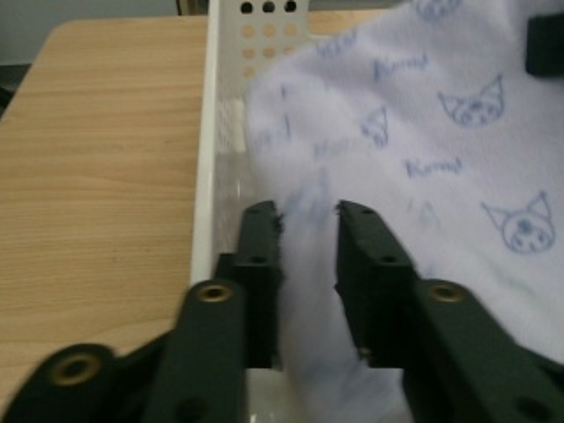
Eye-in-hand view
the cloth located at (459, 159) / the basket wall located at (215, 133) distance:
4.2 inches
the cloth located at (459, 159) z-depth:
6.8 inches
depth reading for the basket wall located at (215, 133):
6.1 inches
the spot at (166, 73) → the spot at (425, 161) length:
9.8 inches
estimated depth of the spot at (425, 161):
6.8 inches
